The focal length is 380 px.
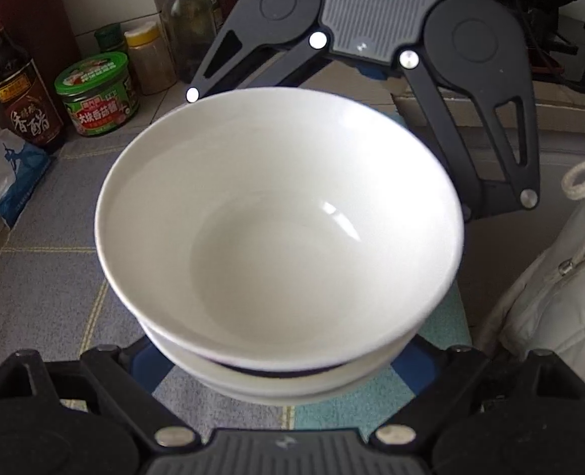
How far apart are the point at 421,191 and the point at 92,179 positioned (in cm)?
36.6

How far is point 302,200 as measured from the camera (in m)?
0.160

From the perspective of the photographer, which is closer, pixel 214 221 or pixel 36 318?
pixel 214 221

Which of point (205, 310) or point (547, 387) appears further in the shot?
point (205, 310)

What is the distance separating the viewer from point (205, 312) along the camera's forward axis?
12.7 cm

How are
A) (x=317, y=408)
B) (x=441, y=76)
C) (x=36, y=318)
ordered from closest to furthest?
(x=441, y=76) < (x=317, y=408) < (x=36, y=318)

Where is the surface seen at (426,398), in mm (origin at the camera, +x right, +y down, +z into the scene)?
(28, 34, 70)

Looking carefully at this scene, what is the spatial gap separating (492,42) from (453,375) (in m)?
0.117

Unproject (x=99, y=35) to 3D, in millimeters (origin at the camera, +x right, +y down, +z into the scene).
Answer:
(-271, -285, 423)

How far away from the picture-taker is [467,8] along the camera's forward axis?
11.3 cm

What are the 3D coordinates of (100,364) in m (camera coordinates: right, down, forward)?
(-0.050, 0.033, 0.086)

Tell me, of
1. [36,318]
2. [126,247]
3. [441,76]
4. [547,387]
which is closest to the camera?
[547,387]

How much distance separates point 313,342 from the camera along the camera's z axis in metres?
0.123

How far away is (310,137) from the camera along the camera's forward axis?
0.485ft

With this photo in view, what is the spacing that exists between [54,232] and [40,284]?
6.4cm

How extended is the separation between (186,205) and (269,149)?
41 millimetres

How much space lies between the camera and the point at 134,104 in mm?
446

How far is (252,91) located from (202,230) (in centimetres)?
5.7

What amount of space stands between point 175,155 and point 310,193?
0.059 meters

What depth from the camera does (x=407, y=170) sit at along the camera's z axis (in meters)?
0.132

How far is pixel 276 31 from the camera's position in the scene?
5.76 inches

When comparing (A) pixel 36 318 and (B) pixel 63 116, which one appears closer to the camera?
(A) pixel 36 318

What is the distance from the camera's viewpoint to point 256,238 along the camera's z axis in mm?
151
